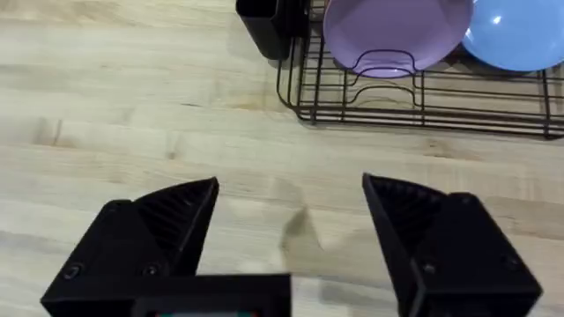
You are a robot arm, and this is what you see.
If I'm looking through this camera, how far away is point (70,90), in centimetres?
It's 54.0 centimetres away.
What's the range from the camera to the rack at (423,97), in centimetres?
It's roughly 46.6 centimetres from the lens.
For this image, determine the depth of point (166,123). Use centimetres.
Depth: 50.3 centimetres.
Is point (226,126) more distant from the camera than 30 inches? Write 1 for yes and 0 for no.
0
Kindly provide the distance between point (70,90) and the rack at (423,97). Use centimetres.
Looks like 56.5 centimetres.
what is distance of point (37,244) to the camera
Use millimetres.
Around 475 millimetres.
